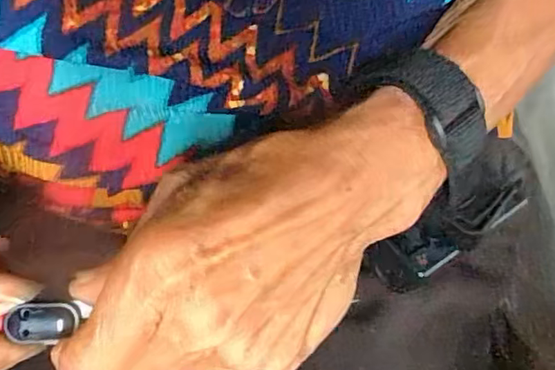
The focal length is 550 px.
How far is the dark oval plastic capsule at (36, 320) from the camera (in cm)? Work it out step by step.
Endpoints: (1, 321), (81, 322)
Physical size ≈ 2.7 cm
Size in the image = √((81 - 1)² + (322 - 321)²) = 80 px
Depth = focal length · physical size / size in the image = 550 · 2.7 / 80 = 18.6 cm
